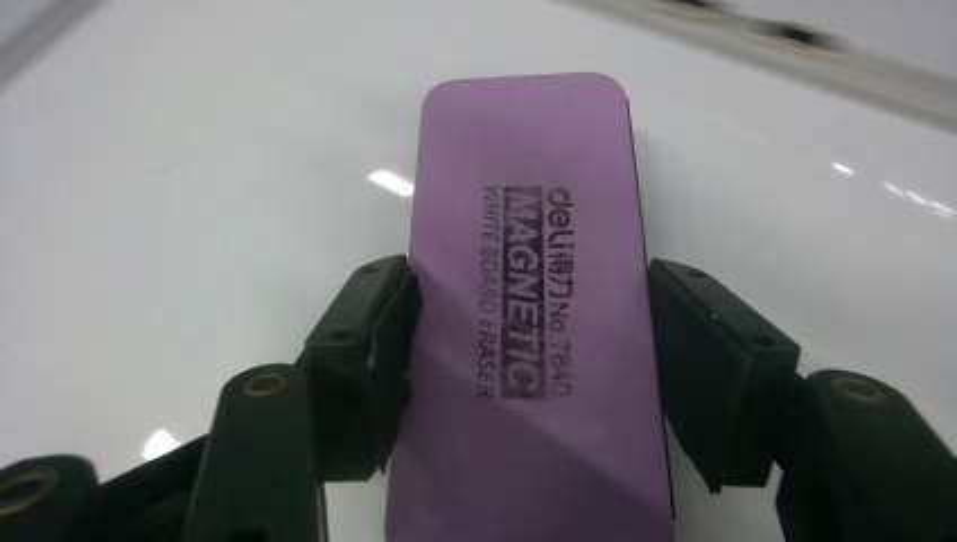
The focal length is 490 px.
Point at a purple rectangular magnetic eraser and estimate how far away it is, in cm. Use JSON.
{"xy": [529, 461], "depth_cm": 8.0}
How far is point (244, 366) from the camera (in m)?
0.132
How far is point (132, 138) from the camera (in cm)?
16.6
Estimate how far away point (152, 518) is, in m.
0.058
